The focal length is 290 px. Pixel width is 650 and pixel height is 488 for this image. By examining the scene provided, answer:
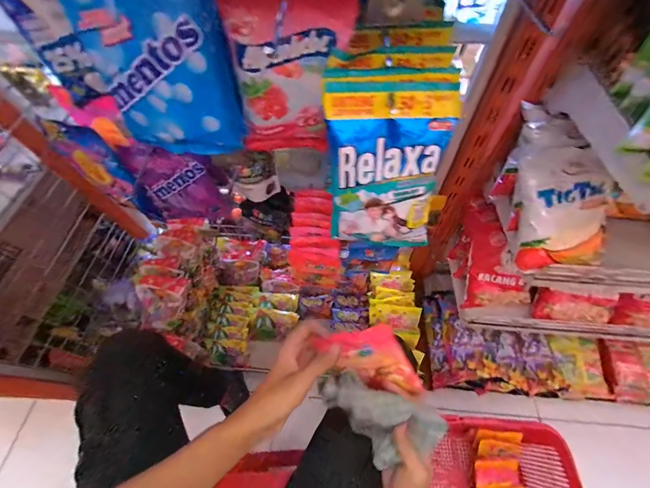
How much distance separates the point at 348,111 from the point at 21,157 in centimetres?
75.1

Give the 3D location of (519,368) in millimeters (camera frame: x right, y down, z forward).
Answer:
(503, 321, 759)

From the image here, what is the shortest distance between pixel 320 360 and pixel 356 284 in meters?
0.559

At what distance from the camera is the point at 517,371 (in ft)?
2.479

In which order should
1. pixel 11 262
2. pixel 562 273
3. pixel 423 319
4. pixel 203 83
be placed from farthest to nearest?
pixel 423 319
pixel 11 262
pixel 562 273
pixel 203 83

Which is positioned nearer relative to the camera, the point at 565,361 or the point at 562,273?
the point at 562,273

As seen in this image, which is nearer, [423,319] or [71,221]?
[71,221]

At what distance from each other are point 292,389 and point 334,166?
248 mm

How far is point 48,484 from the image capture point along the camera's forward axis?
0.853 m

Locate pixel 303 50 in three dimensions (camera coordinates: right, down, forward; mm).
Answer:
(-24, -213, 324)

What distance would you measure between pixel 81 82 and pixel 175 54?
222 mm

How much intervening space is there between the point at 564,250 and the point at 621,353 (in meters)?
0.661

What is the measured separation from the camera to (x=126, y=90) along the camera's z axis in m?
0.319

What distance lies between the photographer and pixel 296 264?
2.147ft

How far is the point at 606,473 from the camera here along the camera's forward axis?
885 millimetres

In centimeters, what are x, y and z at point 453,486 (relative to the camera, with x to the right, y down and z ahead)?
(34.5, 64.9, 78.7)

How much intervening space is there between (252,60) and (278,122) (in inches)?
3.02

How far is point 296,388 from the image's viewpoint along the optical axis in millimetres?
319

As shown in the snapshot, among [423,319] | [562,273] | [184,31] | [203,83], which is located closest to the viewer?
[184,31]

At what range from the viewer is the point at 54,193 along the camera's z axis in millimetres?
674

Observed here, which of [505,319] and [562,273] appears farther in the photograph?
[505,319]

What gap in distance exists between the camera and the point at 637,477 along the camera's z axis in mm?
835

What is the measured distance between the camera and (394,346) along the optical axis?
0.337m
